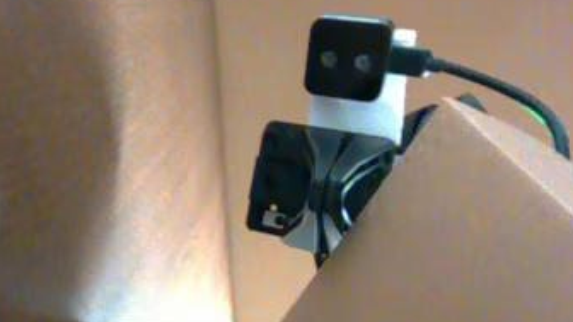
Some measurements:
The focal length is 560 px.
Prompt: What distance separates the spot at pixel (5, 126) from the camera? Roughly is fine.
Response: approx. 0.20 meters

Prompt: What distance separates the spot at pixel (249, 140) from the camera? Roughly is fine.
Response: approx. 0.96 meters

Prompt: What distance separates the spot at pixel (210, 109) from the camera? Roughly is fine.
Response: approx. 0.79 meters

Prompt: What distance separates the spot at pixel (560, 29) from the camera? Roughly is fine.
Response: approx. 0.89 meters

